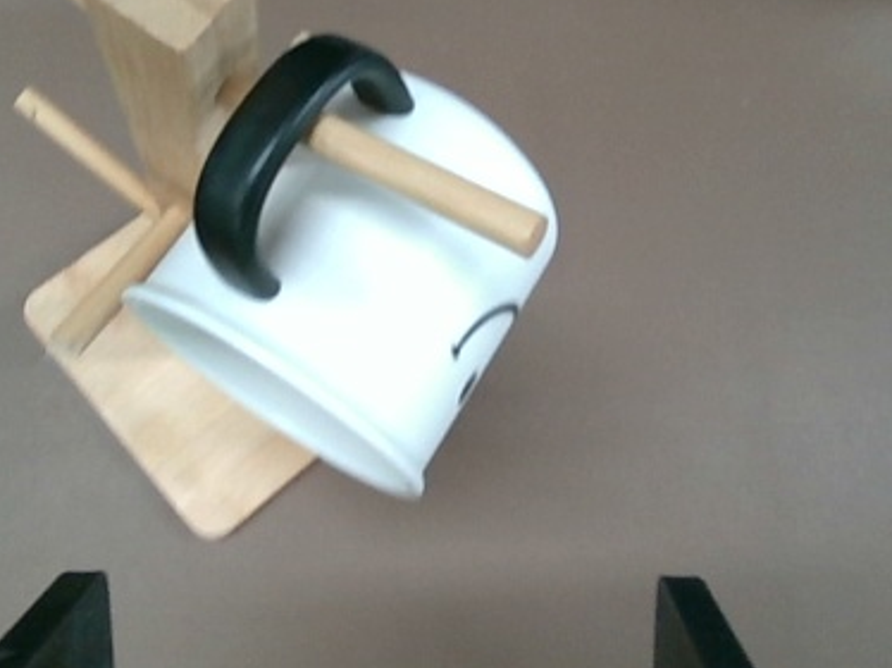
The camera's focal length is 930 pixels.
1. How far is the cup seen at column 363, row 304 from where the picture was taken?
About 22.2 cm
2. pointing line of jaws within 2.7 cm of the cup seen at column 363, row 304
No
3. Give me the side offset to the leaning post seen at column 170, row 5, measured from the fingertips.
Left by 4.2 cm
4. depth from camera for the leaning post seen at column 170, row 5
About 17.9 cm
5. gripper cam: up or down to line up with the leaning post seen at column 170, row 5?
Up
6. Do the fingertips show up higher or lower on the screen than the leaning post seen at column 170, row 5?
Lower
